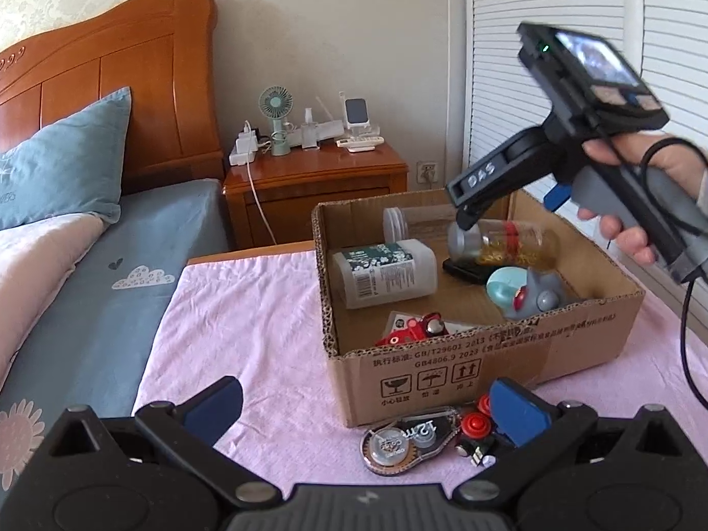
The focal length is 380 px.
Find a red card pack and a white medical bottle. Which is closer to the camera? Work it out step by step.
Red card pack: pixel (413, 333), depth ≈ 24.1 cm
White medical bottle: pixel (385, 275), depth ≈ 31.9 cm
Depths: 24.1 < 31.9
Closer to the camera: red card pack
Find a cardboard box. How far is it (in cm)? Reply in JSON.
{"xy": [479, 361], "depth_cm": 24.0}
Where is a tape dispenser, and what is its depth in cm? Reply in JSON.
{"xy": [407, 440], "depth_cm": 23.9}
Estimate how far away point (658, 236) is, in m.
0.170
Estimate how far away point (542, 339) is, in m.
0.241
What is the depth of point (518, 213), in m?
0.439
